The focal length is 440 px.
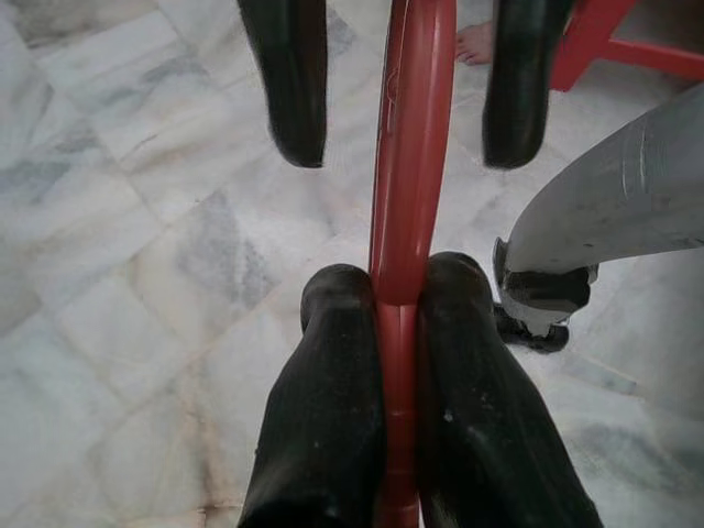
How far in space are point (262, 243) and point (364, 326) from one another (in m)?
0.817

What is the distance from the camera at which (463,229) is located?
2.790 ft

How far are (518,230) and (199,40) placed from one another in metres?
0.936

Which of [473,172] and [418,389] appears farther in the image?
[473,172]

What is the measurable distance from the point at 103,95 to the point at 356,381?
1161 millimetres

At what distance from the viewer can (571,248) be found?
353mm

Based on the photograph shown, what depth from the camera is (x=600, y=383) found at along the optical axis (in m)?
0.742

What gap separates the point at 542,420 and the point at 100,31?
130.2 centimetres

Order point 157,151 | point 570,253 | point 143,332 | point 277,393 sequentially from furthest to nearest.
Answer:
1. point 157,151
2. point 143,332
3. point 570,253
4. point 277,393

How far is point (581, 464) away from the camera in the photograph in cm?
71.2

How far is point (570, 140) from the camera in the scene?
89.9 centimetres

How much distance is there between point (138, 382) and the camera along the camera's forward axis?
31.95 inches

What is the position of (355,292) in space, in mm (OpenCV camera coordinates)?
(1, 5, 78)

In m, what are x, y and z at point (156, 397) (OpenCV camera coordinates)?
(-0.356, 0.239, 0.800)

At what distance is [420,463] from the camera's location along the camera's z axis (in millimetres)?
71

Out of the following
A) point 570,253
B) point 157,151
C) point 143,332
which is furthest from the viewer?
point 157,151

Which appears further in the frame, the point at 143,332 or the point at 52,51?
the point at 52,51

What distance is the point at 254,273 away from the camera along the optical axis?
851 millimetres

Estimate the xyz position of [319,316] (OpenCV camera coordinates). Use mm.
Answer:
(-5, 8, 73)

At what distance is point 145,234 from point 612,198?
0.843 meters

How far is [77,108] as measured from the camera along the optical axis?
98.8cm

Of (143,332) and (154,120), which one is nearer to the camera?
(143,332)

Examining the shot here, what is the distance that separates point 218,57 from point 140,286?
54.4 cm
